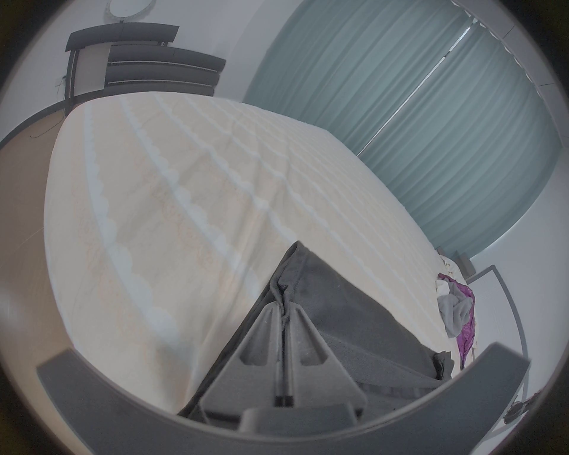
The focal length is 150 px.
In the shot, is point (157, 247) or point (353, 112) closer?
point (157, 247)

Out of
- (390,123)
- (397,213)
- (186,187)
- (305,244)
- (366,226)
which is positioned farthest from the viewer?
(390,123)

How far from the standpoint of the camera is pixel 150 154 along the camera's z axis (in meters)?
0.140

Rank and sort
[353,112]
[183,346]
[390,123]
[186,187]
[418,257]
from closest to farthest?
1. [183,346]
2. [186,187]
3. [418,257]
4. [390,123]
5. [353,112]

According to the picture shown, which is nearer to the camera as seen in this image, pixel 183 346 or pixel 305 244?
pixel 183 346

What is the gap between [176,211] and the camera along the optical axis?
0.127m

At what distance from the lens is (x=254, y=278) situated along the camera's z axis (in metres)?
0.132

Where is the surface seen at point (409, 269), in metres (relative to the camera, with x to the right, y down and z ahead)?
(0.358, 0.121, 0.356)

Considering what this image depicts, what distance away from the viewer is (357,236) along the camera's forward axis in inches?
11.13

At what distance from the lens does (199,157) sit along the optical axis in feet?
0.600

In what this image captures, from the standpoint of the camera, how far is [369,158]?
4.361 feet

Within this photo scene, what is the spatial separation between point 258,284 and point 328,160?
0.507 m

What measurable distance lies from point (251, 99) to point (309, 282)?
2535 mm

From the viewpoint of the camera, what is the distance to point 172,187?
0.447ft

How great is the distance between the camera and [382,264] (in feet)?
0.911

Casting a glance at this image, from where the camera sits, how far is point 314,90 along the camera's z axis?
1335mm

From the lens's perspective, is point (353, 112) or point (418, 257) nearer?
point (418, 257)

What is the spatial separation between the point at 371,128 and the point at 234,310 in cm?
174.2

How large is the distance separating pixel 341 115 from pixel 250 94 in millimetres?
1389

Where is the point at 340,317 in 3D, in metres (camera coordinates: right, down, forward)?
(0.060, 0.098, 0.145)

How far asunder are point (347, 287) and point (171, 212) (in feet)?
0.680

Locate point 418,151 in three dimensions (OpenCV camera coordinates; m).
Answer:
(1.244, -0.696, 1.053)

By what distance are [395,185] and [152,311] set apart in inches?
69.17
